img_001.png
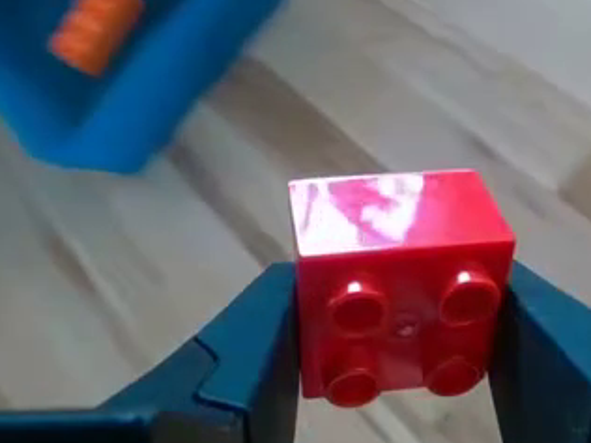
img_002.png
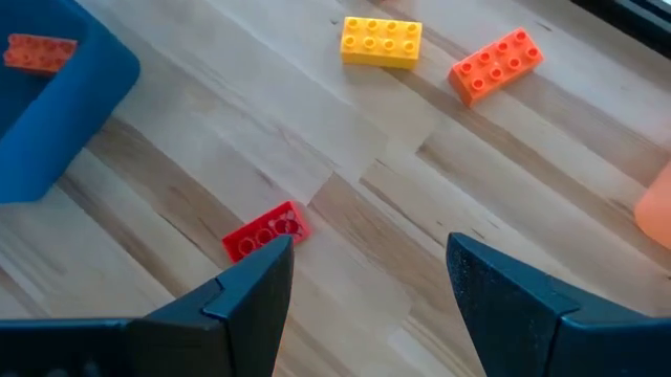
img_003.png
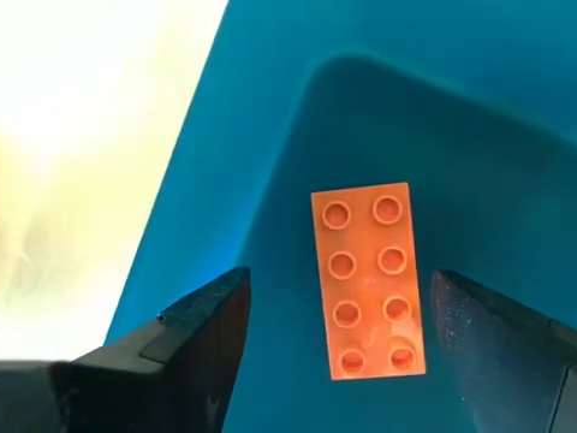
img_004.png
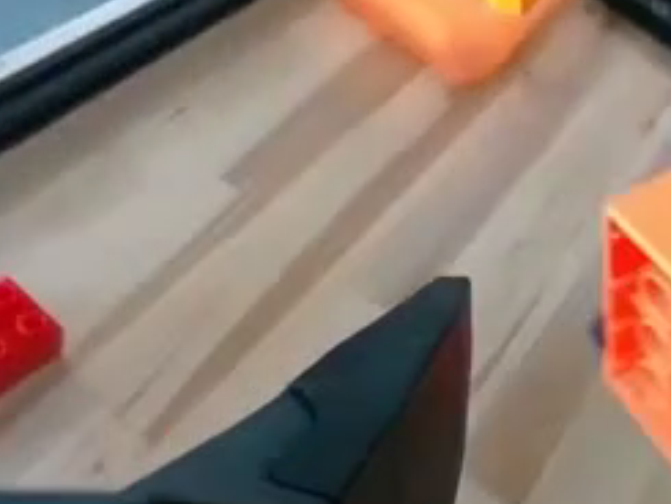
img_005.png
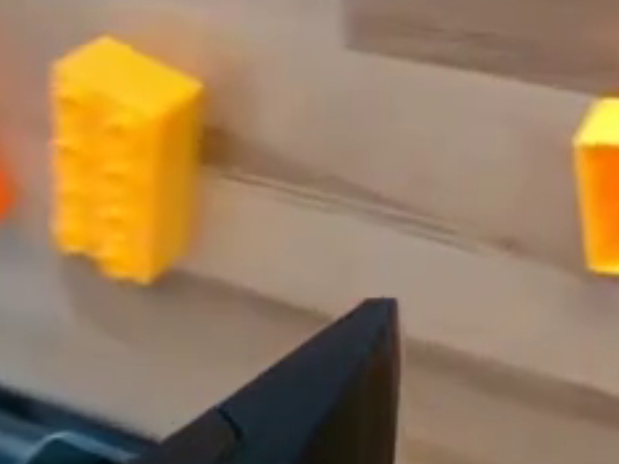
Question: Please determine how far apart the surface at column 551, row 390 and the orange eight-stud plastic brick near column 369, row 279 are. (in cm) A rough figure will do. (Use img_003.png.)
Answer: 6

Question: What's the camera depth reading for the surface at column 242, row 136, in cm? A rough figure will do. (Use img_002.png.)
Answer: 30

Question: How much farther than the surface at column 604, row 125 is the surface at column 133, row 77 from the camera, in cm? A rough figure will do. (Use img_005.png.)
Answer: 7

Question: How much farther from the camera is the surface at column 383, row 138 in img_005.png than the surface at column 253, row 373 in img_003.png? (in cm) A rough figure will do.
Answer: 6

